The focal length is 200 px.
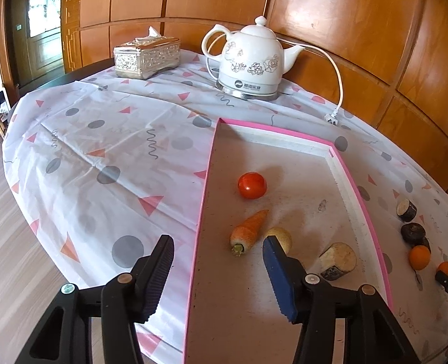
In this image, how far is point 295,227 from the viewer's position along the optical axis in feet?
0.649

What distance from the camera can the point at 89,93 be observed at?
0.366 meters

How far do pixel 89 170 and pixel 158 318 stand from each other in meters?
0.184

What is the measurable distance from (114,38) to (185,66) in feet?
1.738

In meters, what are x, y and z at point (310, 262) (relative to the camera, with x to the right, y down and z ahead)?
(0.084, 0.077, 0.171)

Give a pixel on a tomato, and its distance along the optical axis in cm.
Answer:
(251, 185), 20.1 cm

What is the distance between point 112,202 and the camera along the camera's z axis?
0.184 meters

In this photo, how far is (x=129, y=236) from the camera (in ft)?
0.537

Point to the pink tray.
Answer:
[201, 206]

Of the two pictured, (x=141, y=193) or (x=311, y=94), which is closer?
(x=141, y=193)

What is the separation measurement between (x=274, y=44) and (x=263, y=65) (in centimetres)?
6.0

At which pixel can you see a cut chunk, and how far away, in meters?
(339, 260), 0.149 meters

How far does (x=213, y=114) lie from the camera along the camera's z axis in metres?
0.332

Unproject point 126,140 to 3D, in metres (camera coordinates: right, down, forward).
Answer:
(-0.137, -0.059, 0.258)

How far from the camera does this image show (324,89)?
17.81 inches

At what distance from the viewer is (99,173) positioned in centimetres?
20.7

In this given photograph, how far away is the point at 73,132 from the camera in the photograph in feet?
0.841

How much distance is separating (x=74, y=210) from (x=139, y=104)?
0.240 m

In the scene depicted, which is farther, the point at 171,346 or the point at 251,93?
the point at 251,93

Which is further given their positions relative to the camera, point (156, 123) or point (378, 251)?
point (156, 123)
